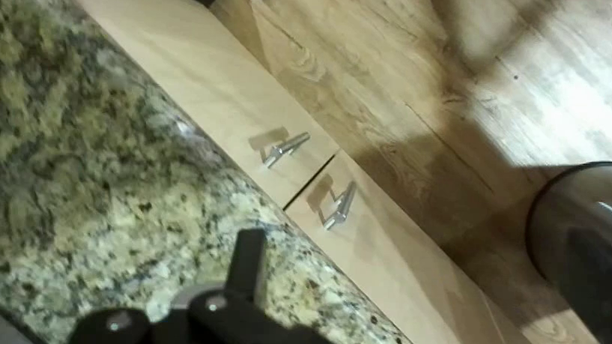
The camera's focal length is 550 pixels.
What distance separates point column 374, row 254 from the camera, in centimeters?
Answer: Estimated at 66.9 cm.
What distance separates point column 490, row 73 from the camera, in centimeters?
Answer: It's 119.0 cm away.
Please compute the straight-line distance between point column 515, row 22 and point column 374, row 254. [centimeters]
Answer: About 74.0 cm.
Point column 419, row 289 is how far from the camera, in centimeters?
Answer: Close to 71.9 cm.
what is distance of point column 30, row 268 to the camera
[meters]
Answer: Around 0.414 m.
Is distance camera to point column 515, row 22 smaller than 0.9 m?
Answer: No
